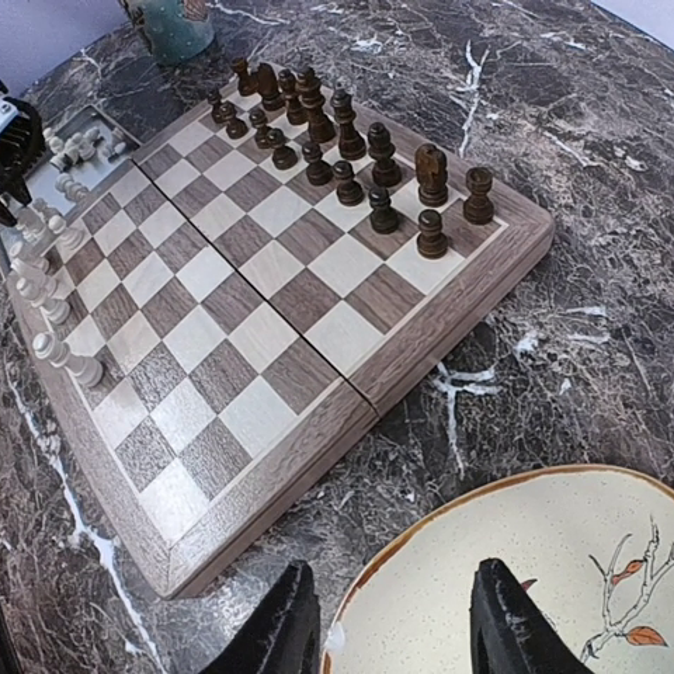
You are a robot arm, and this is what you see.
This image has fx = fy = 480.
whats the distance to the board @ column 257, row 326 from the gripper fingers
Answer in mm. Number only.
176
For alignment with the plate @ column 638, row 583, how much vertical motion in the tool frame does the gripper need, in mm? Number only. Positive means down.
92
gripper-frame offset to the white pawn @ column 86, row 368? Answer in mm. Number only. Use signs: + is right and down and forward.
[-173, 29, 141]
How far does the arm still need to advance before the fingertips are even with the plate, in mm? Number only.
53
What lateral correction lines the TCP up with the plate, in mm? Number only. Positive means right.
111
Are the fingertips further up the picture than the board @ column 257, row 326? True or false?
False
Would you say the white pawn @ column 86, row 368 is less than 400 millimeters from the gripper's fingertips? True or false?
True
